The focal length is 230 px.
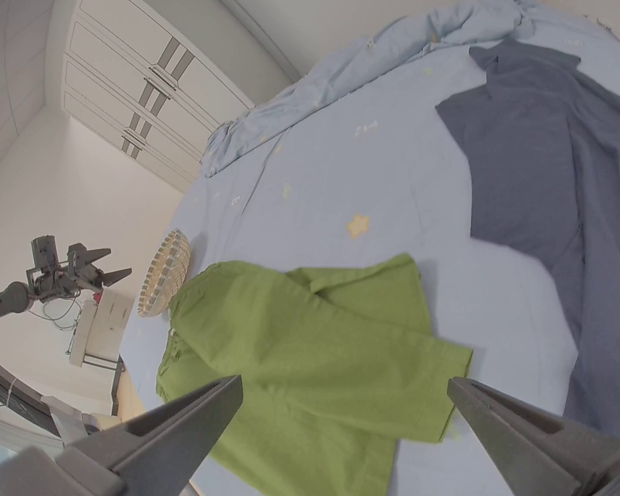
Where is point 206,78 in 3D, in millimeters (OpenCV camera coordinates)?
(-620, -977, 1109)

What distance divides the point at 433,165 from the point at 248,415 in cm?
39.8

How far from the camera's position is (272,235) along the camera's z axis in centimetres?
41.1

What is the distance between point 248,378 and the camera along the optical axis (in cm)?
23.3

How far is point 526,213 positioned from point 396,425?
0.737 ft

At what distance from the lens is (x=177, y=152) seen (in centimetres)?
174.2

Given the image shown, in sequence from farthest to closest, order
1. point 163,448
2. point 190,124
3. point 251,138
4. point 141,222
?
point 141,222 → point 190,124 → point 251,138 → point 163,448

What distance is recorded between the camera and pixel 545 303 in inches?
4.70

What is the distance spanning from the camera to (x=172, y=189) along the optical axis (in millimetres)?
2309

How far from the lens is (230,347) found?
263 millimetres

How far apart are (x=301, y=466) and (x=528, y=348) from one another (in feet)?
0.769

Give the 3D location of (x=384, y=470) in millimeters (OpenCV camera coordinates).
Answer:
(56, 184, 129)

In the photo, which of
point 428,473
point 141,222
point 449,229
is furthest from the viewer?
point 141,222

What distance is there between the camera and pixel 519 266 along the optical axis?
14.7cm

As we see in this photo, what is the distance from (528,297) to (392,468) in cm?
18.6

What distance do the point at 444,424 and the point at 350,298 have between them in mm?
152

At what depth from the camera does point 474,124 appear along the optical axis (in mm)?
243

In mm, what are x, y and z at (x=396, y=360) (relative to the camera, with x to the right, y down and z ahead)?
(74, 99, 174)

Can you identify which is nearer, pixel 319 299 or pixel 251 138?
pixel 319 299

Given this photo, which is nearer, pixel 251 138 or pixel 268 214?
pixel 268 214

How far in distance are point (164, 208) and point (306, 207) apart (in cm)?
257.2

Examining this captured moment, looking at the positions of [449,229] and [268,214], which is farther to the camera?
[268,214]

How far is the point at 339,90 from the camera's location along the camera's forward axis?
0.567 m
